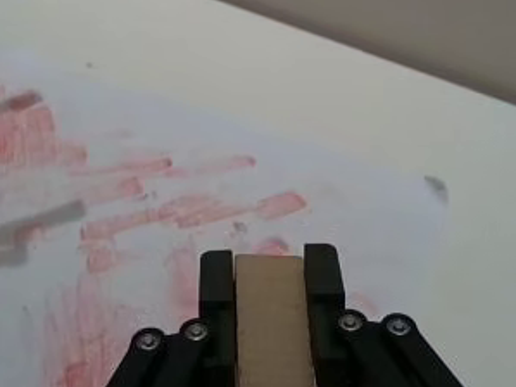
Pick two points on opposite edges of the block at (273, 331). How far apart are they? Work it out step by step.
Actual size ≈ 1.6 cm
Endpoints: (238, 331), (310, 331)
Size in the image = 310 - 238 = 72 px
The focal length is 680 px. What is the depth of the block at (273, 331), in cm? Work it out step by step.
Depth = focal length × actual size / size in the image = 680 × 1.6 / 72 = 15.1 cm
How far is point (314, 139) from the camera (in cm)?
33.6
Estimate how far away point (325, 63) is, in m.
0.39
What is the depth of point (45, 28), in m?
0.41
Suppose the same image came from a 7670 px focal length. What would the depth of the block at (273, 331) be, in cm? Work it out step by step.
Depth = focal length × actual size / size in the image = 7670 × 1.6 / 72 = 170.4 cm
